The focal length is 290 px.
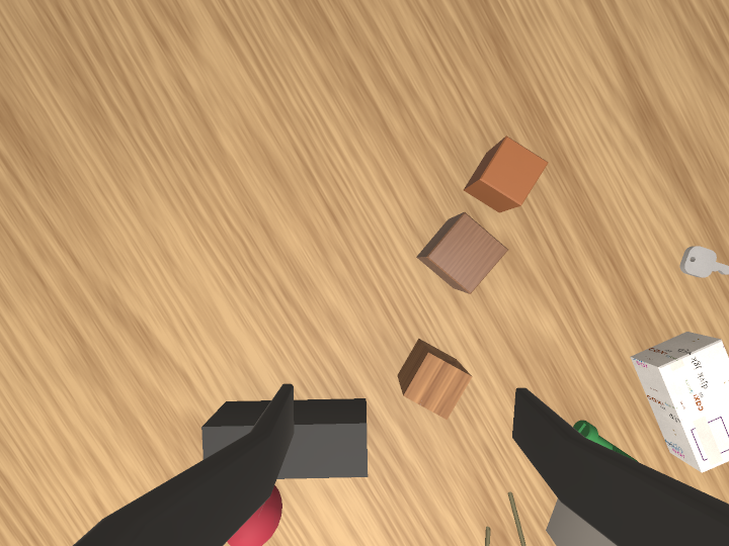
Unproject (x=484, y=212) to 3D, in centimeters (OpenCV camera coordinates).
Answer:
(8.9, -4.5, 21.6)

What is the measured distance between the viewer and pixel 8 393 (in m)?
0.221

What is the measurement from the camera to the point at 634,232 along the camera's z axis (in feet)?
0.712

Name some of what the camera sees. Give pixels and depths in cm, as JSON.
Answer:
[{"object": "key", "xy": [701, 262], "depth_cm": 21.5}, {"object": "box", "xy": [690, 396], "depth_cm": 20.1}, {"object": "ball", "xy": [260, 523], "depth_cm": 19.1}, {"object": "bolt", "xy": [593, 436], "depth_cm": 21.0}, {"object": "cube", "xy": [432, 379], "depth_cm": 18.9}, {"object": "block", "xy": [314, 441], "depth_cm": 19.0}]

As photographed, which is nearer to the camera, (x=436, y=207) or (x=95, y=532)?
(x=95, y=532)

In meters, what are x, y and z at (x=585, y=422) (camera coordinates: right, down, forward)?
(0.165, 0.111, 0.217)

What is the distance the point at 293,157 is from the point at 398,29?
0.386ft

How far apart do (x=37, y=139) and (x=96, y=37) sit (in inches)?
3.31

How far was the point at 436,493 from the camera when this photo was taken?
0.227 meters

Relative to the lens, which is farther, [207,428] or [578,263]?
[578,263]

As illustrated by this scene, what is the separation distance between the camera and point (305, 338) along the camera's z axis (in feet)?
0.722

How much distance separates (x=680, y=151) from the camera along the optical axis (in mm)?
214

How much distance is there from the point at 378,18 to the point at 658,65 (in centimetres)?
20.5

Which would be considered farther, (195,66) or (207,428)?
(195,66)

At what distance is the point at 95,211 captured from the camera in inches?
8.43

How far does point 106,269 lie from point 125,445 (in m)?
0.135

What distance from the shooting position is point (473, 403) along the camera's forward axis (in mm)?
223

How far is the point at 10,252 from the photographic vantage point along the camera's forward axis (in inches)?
8.48
